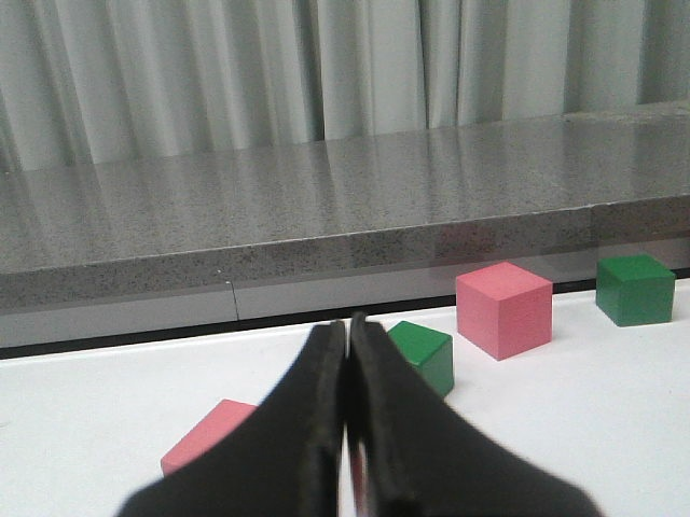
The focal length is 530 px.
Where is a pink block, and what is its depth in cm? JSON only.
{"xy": [504, 301], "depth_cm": 44.9}
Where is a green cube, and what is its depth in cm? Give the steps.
Position in the image: (636, 285)
Edges: (636, 255), (636, 324)
Size in the image = 324 - 255 = 69 px
Physical size ≈ 6.8 cm
Depth = focal length · physical size / size in the image = 530 · 6.8 / 69 = 52.2 cm
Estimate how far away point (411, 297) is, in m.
0.566
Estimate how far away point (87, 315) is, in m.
0.557
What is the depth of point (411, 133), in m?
1.116
